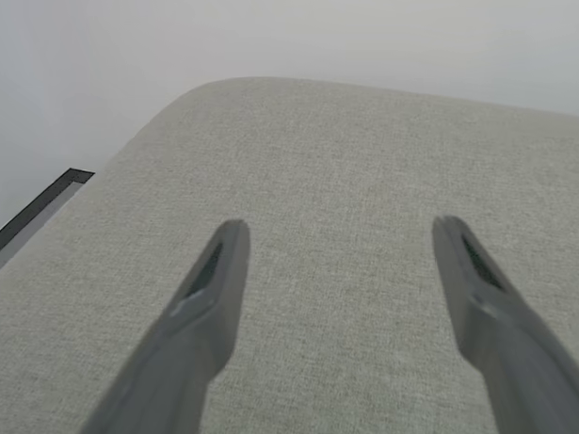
(1) Tell me the distance from the viewpoint to the spot at <522, 318>. Give it in centimeters.
Solution: Approx. 7.2 centimeters.
(2) Compute the depth of the spot at <229, 126> in camera coordinates. Give it in centimeters.
Solution: Approx. 40.1 centimeters.
(3) Looking at this photo, what's the depth of the spot at <341, 264>, in centimeters?
Solution: Approx. 26.6 centimeters.
